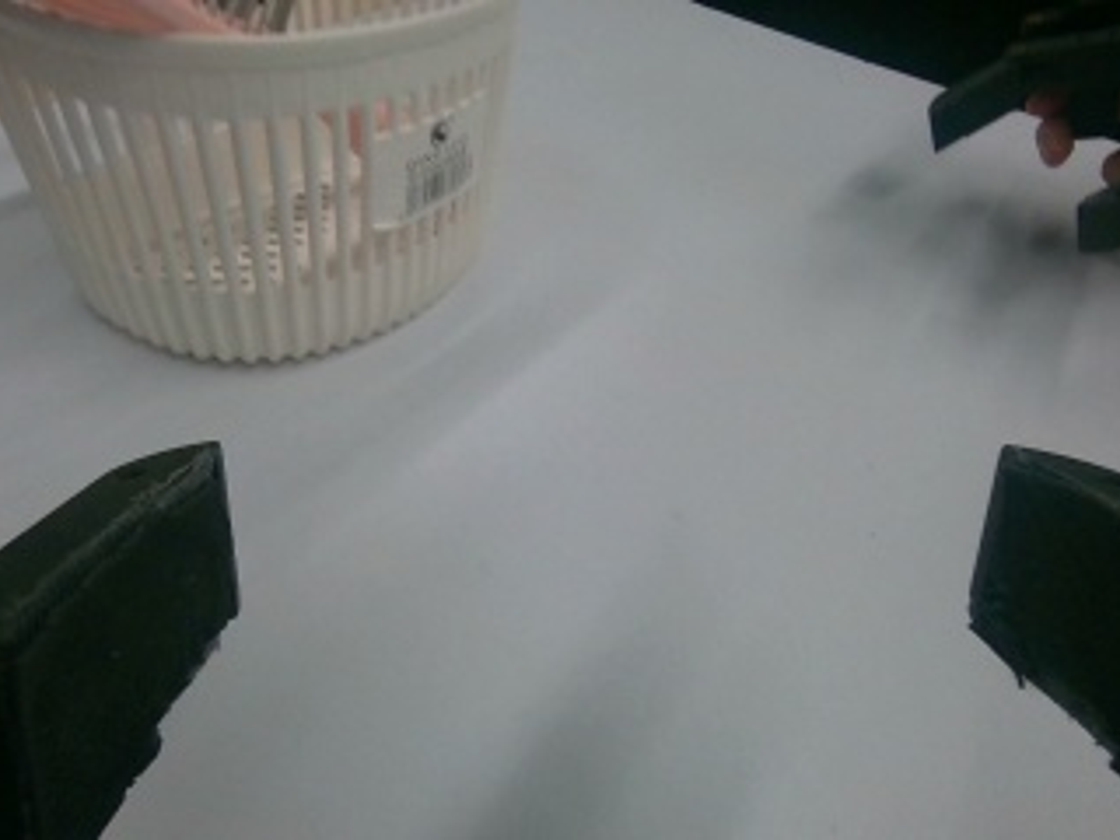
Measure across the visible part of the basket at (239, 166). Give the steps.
True span ≈ 13.1 cm
Edges: (29, 182), (488, 182)
Span in pixels = 488 - 29 = 459 px
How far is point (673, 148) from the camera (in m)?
0.398
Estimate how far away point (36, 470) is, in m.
0.205
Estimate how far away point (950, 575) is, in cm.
22.0
